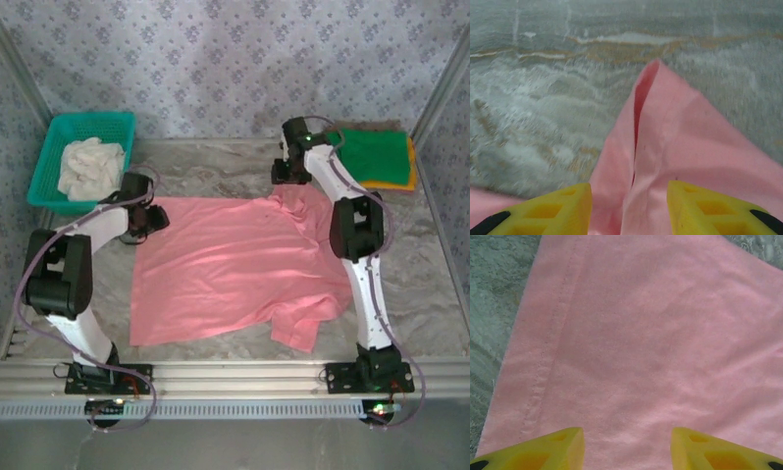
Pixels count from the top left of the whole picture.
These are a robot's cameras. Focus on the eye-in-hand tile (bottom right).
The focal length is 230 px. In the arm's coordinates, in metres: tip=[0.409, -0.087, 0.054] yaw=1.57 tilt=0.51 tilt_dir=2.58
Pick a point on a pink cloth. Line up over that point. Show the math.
Pink cloth: at (656, 348)
Where the gripper would land: (609, 415)
Error right in the image ≈ 0.028 m
Error up in the image ≈ 0.038 m
Image right, in the arm's axes = (cos(yaw), sin(yaw)) = (cos(1.57), sin(1.57)) = (0.001, 1.000)
Image up, in the arm's axes = (-sin(yaw), cos(yaw)) = (-1.000, 0.001)
Move = error right * image right + error up * image up = 0.028 * (0.001, 1.000) + 0.038 * (-1.000, 0.001) = (-0.038, 0.028) m
Goal = tip + move = (0.409, -0.087) + (-0.038, 0.028) = (0.371, -0.059) m
Distance to move = sqrt((-0.038)^2 + 0.028^2) = 0.047 m
Lined up already (within 0.02 m)? 0.047 >= 0.02, so no
